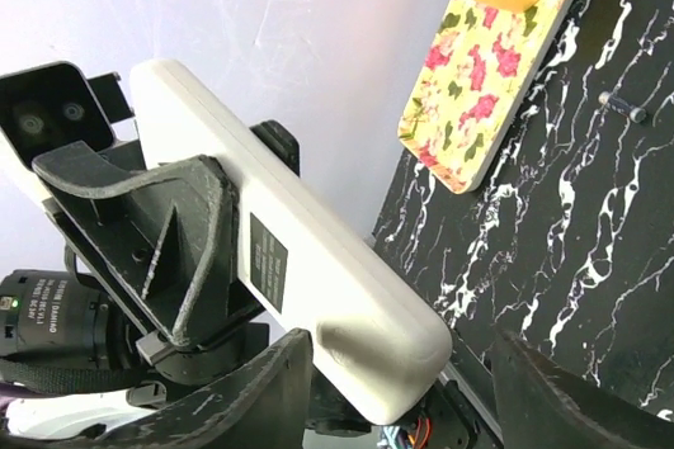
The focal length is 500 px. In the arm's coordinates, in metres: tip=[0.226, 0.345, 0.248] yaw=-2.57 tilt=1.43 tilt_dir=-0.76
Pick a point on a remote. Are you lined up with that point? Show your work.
Remote: pixel (297, 266)
Going straight down, the gripper lands at: (404, 342)
Error right in the picture ≈ -0.001 m
Error up in the picture ≈ 0.017 m
Picture right, in the arm's axes = (cos(yaw), sin(yaw)) = (cos(-2.57), sin(-2.57)) = (-0.841, -0.541)
Picture up, in the arm's axes = (-sin(yaw), cos(yaw)) = (0.541, -0.841)
Move = error right · picture right + error up · picture up = -0.001 · (-0.841, -0.541) + 0.017 · (0.541, -0.841) = (0.010, -0.014) m
Goal = tip + move = (0.226, 0.345) + (0.010, -0.014) = (0.236, 0.331) m
Length of the move = √(0.010² + (-0.014)²) = 0.017 m
Lined up (within 0.02 m)? 0.017 < 0.02, so yes
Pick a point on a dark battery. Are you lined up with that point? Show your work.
Dark battery: pixel (627, 109)
Going straight down, the gripper lands at: (404, 342)
Error right in the picture ≈ -0.033 m (measured in the arm's xy plane; from this camera angle, the point appears right of the landing spot)
Error up in the picture ≈ 0.219 m
Picture right, in the arm's axes = (cos(yaw), sin(yaw)) = (cos(-2.57), sin(-2.57)) = (-0.841, -0.541)
Picture up, in the arm's axes = (-sin(yaw), cos(yaw)) = (0.541, -0.841)
Move = error right · picture right + error up · picture up = -0.033 · (-0.841, -0.541) + 0.219 · (0.541, -0.841) = (0.146, -0.166) m
Goal = tip + move = (0.226, 0.345) + (0.146, -0.166) = (0.372, 0.179) m
Length of the move = √(0.146² + (-0.166)²) = 0.221 m
Lined up (within 0.02 m)? 0.221 ≥ 0.02, so no
